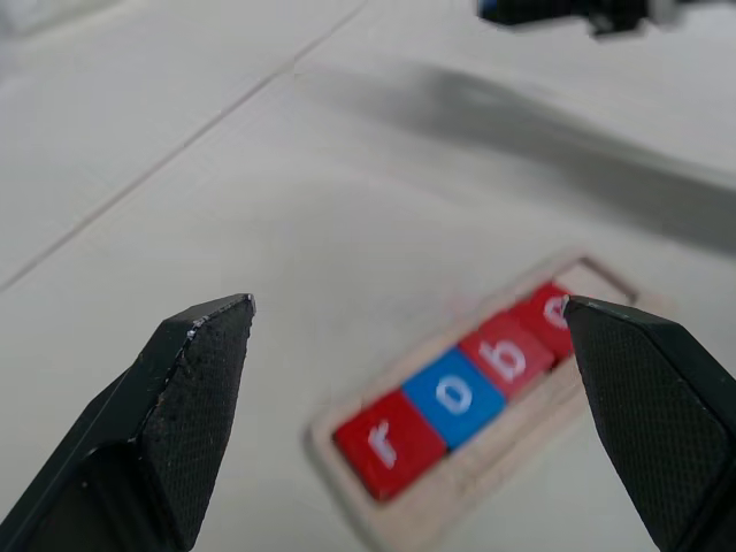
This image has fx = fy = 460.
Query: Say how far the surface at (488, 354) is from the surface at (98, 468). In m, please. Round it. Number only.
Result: 0.15
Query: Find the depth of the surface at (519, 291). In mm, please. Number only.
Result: 211
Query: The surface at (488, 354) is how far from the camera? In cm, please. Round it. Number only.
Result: 19
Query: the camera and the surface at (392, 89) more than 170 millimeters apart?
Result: Yes
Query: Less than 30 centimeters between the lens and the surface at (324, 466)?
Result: Yes
